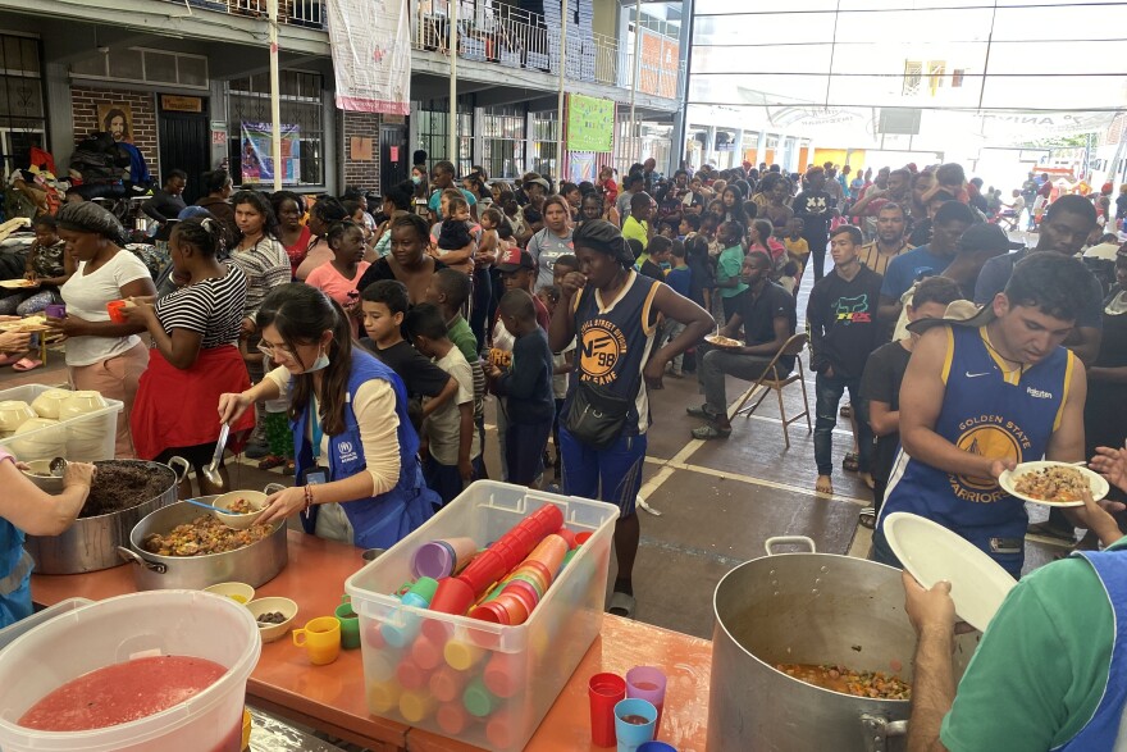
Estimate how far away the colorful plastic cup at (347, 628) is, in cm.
204.9
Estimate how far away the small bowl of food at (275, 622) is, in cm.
214.3
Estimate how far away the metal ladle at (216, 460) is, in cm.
276.4
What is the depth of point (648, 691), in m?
1.784
